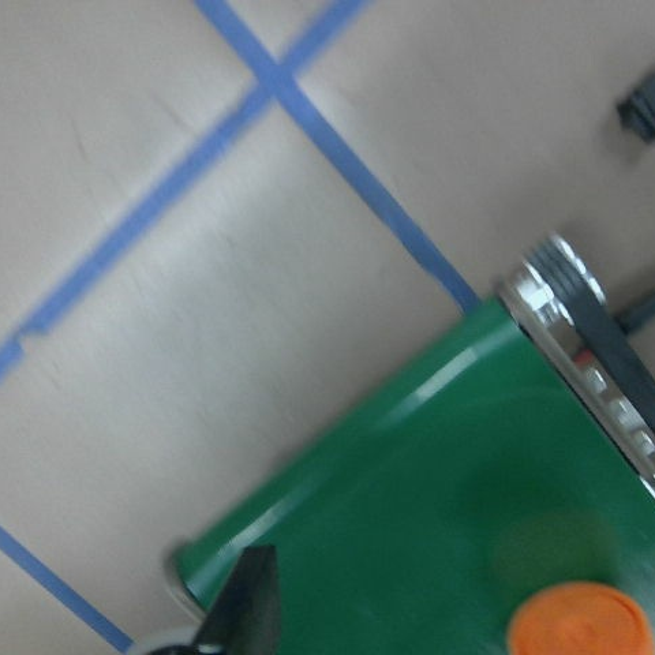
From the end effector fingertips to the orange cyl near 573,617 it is 0.09 meters.
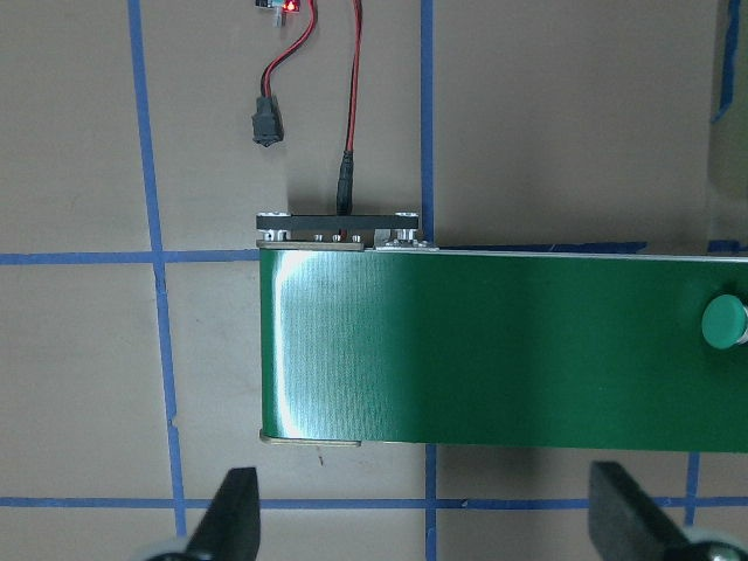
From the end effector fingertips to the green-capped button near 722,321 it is 0.33 meters.
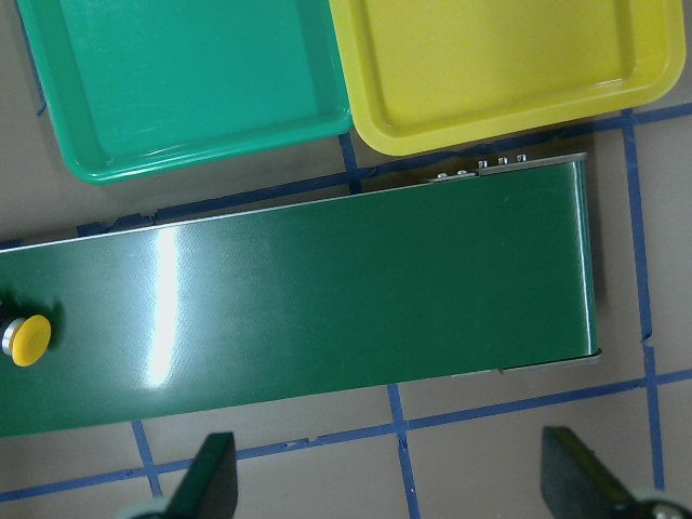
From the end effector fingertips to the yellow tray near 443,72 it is 0.34 meters.
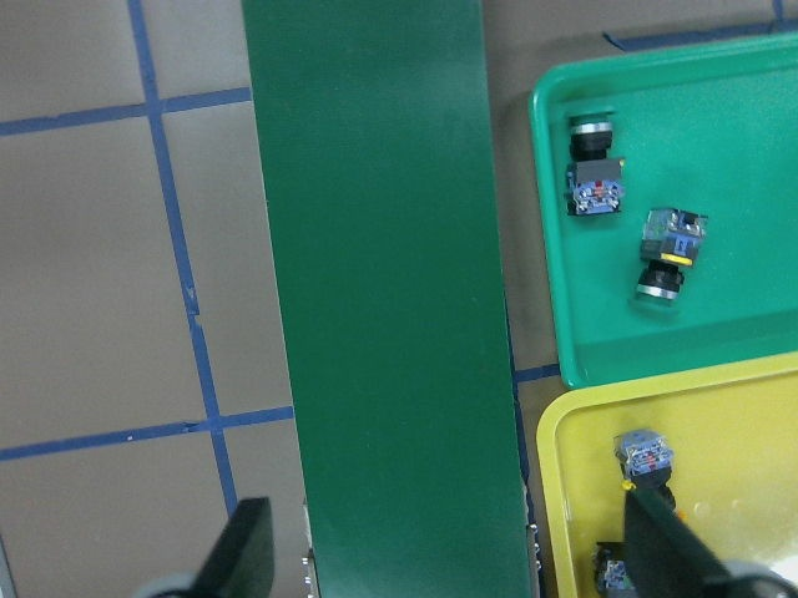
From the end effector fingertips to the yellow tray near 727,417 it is 0.41 meters.
